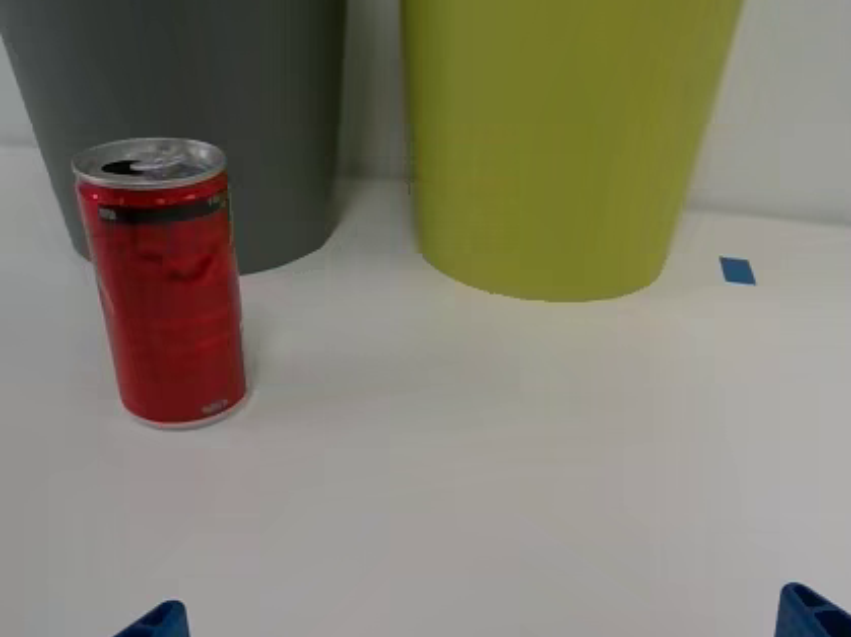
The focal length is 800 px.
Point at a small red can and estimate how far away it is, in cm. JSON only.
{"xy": [161, 242], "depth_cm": 27.7}
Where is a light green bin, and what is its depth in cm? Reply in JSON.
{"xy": [569, 21], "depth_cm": 35.6}
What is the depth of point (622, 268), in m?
0.446
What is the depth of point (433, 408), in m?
0.350
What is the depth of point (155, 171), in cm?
28.0
